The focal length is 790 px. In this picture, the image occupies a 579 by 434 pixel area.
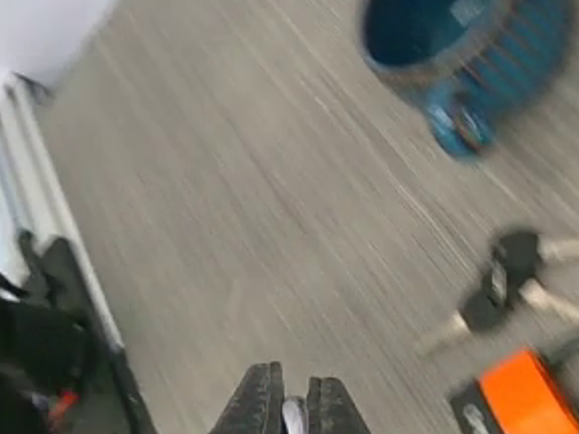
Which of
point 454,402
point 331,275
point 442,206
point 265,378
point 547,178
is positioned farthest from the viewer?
point 331,275

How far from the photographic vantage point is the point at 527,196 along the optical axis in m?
0.359

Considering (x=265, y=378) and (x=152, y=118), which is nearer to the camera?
(x=265, y=378)

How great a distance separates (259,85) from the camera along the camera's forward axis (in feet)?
1.677

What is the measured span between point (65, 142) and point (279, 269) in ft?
0.955

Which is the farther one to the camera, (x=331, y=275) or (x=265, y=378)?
(x=331, y=275)

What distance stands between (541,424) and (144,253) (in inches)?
12.69

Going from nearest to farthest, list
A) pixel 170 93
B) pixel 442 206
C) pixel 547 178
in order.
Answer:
pixel 547 178, pixel 442 206, pixel 170 93

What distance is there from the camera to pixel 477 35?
324mm

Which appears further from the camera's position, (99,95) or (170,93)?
(99,95)

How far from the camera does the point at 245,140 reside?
19.96 inches

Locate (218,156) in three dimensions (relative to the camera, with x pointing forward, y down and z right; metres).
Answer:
(0.521, -0.038, -0.046)

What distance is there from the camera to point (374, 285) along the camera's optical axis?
40.5 cm

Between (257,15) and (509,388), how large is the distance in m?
0.314

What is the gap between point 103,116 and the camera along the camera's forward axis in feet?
2.083

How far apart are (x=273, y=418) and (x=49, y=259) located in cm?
53.8

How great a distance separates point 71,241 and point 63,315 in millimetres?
81

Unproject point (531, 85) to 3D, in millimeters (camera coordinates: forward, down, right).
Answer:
(353, -57, 107)

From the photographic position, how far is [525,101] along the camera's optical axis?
1.200 ft

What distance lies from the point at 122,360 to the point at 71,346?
0.037 metres

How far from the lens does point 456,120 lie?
332 millimetres

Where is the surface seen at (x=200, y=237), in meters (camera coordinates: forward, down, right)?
(0.512, 0.014, -0.057)

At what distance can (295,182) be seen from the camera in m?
0.466
